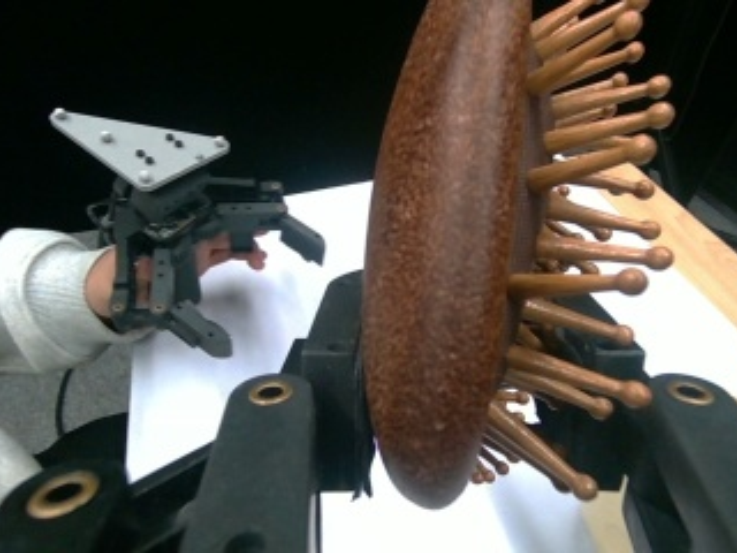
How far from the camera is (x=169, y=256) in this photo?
321mm

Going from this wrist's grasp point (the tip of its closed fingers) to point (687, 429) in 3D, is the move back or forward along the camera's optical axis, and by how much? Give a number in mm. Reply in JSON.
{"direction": "back", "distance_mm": 54}

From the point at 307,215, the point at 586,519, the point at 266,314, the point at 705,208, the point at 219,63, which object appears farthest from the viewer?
the point at 705,208

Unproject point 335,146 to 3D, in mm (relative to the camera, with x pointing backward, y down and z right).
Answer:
(-1016, -262, -65)

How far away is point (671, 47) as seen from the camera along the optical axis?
1.20m

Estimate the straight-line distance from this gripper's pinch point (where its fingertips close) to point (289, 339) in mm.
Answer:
335

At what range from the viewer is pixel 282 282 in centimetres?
48.0

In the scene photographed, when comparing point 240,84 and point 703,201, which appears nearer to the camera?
point 240,84

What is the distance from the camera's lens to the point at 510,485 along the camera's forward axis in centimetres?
33.5

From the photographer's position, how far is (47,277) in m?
0.36

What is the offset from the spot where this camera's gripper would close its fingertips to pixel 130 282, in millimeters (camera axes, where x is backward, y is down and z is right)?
(-200, -3, -160)

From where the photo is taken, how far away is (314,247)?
361 mm

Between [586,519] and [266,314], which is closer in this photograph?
[586,519]

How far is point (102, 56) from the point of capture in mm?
817

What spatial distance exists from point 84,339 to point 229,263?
0.15 m

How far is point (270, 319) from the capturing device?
450 millimetres

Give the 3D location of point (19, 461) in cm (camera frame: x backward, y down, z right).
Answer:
(-39.9, 14.1, -26.4)

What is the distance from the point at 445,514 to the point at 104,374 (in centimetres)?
121.8

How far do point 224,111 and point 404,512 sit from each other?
79.5cm

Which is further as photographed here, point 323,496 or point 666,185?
point 666,185

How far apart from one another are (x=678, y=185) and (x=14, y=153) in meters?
1.59

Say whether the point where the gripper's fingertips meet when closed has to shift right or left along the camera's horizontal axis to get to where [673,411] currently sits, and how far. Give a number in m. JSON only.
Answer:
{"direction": "right", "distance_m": 0.022}

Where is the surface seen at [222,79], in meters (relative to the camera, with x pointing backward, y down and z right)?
(-0.881, -0.339, -0.250)

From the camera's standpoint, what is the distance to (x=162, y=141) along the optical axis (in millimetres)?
316

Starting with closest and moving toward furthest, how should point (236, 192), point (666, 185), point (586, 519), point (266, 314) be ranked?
point (586, 519), point (236, 192), point (266, 314), point (666, 185)

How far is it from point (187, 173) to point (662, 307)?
15.98 inches
